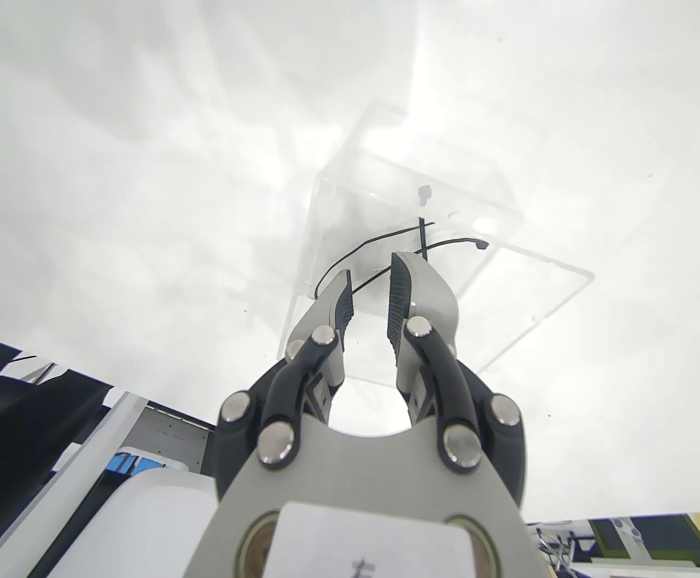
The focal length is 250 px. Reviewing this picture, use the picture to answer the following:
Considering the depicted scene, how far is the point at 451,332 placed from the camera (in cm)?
8.8

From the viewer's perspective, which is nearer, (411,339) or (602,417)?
(411,339)

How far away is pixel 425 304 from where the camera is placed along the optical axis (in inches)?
3.63

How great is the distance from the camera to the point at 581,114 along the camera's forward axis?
0.090 meters

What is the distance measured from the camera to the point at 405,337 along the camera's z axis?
0.272 ft

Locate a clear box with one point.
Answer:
(491, 295)

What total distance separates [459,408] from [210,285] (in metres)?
0.150

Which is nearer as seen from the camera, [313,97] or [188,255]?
[313,97]

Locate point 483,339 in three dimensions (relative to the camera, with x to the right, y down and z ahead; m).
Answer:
(0.077, 0.048, 0.167)

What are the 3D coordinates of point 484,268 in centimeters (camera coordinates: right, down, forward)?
(6.2, -0.1, 13.2)

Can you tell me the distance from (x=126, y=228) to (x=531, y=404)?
314mm

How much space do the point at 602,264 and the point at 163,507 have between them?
466 mm

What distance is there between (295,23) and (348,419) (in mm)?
286

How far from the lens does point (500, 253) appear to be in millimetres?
126

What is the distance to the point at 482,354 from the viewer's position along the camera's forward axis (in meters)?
0.176

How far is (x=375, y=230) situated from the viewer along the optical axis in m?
0.122

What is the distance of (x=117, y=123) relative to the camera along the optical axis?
9.8 centimetres

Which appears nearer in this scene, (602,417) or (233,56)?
(233,56)
